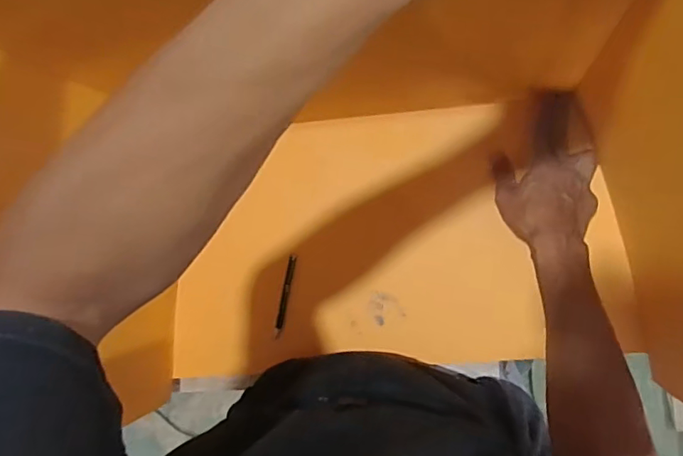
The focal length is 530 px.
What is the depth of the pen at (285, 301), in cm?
63.6
